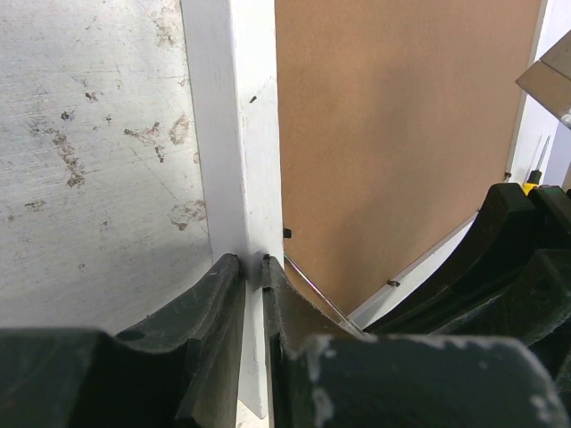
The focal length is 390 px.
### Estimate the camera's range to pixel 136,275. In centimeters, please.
I'd estimate 13.8 cm.

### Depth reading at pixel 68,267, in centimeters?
Approximately 11.9 cm.

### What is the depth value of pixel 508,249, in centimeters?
15.9 cm.

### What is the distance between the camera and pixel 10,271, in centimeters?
About 10.7 cm.

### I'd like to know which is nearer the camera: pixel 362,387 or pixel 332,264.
That's pixel 362,387.

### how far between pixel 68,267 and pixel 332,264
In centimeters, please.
I'd say 12.5 cm.

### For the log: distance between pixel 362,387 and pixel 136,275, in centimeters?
Close to 12.3 cm.

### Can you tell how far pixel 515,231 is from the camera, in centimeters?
Around 15.5 cm.

